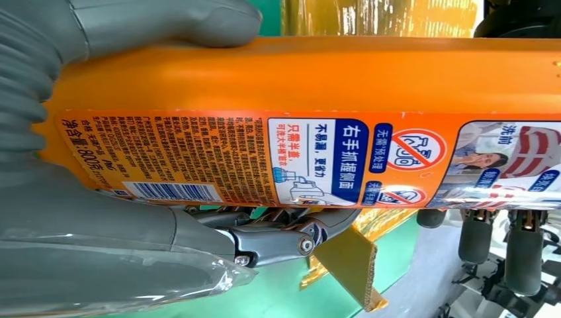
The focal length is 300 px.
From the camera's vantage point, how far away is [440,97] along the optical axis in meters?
0.082

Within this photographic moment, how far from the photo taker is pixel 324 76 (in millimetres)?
84

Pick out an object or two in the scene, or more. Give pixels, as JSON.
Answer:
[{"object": "bottle", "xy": [330, 119]}]

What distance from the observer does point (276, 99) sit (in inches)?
3.38

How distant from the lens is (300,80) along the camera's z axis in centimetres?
8.5

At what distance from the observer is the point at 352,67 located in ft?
0.274
